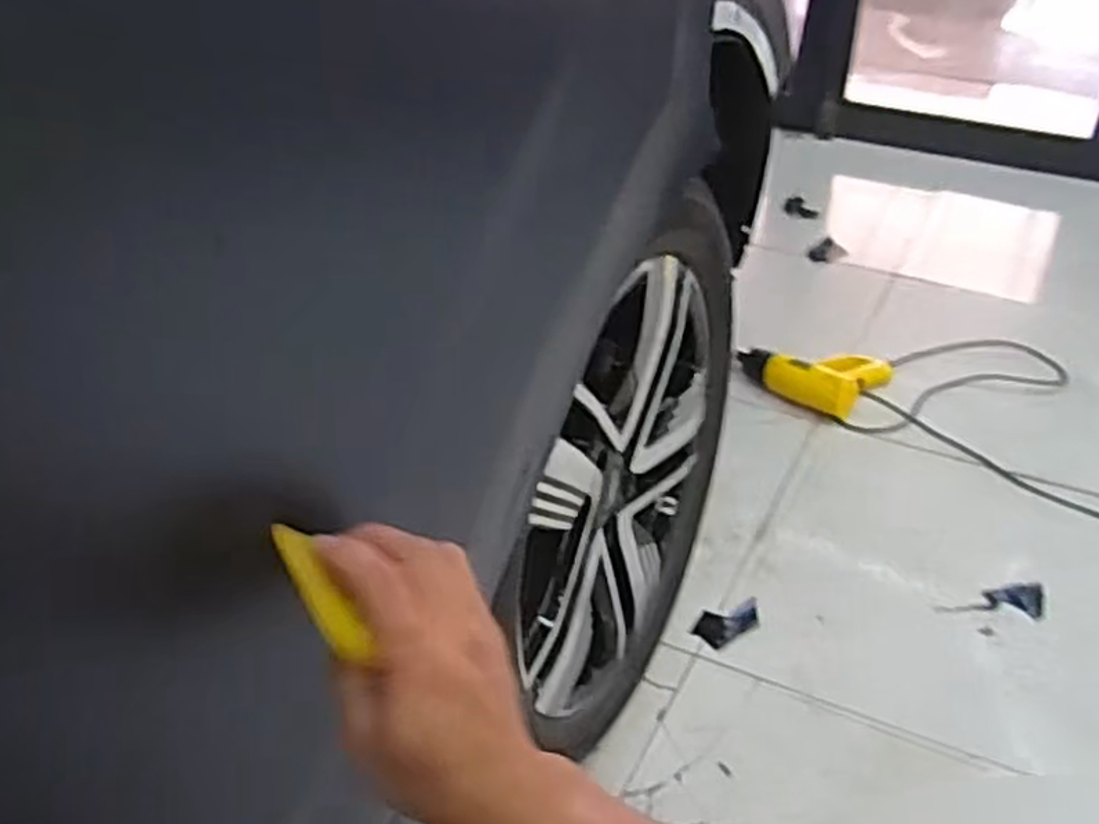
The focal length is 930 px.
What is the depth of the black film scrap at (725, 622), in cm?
137.2
